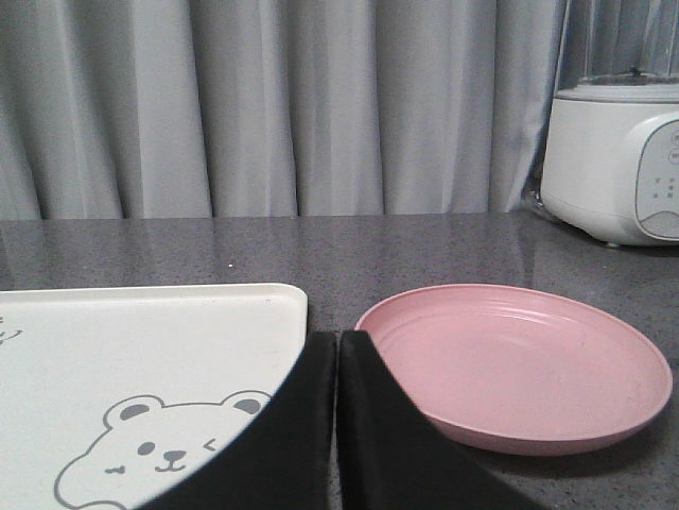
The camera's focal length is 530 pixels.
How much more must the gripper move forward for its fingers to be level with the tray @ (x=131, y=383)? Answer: About 20.0 centimetres along the axis.
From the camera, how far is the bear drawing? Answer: Maybe 30.0 centimetres.
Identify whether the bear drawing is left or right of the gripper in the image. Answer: Looks like left.
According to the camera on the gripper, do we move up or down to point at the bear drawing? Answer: Head down to aim at the bear drawing.
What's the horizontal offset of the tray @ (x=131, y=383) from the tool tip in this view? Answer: For the tray @ (x=131, y=383): 13.9 centimetres to the left.
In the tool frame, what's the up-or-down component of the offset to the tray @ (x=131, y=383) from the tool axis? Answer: Around 14.9 centimetres down, I think.
